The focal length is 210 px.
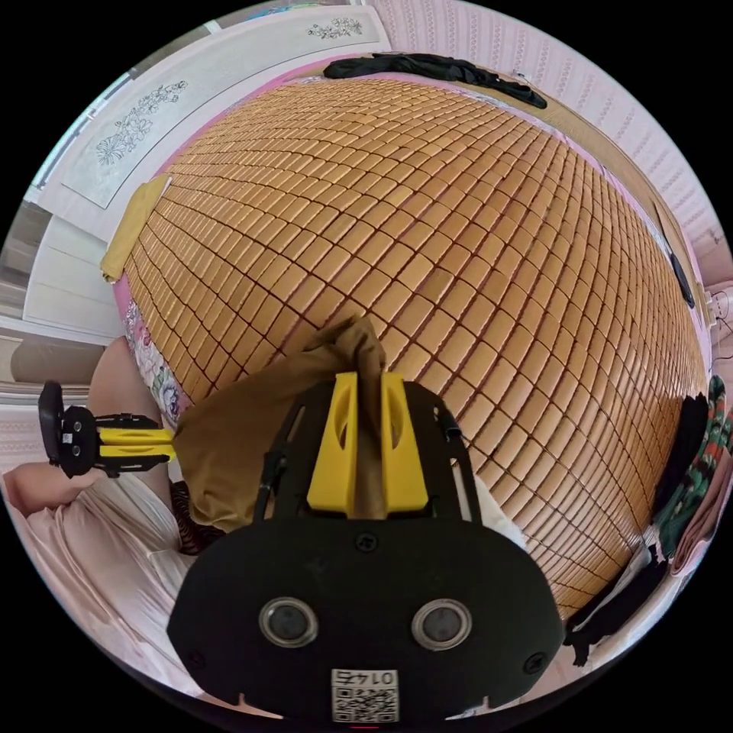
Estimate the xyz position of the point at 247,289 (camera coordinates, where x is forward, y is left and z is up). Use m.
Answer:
(0.242, 0.159, 0.110)

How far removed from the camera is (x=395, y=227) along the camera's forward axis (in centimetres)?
22.9

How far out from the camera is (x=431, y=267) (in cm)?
22.2

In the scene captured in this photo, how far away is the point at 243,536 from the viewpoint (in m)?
0.042

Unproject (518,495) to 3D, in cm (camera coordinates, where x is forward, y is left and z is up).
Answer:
(18.9, -17.4, -14.3)

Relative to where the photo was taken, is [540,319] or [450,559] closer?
[450,559]

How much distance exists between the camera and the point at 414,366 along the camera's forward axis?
0.217 m

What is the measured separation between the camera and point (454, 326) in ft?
0.708

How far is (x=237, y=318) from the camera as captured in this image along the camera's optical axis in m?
0.242

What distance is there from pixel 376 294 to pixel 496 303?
13.9 centimetres

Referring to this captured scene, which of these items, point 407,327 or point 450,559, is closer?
point 450,559

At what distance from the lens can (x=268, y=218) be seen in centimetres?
24.7

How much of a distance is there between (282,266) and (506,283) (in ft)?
0.904

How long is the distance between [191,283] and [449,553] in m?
0.423

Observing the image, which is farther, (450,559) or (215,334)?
(215,334)

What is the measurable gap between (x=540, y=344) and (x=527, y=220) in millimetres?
188

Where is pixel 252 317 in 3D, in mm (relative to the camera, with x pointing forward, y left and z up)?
(239, 146, 70)

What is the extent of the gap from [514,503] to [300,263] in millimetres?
389

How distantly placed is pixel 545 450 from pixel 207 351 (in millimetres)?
449

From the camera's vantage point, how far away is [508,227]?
0.212 metres

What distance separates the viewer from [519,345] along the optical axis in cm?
20.4
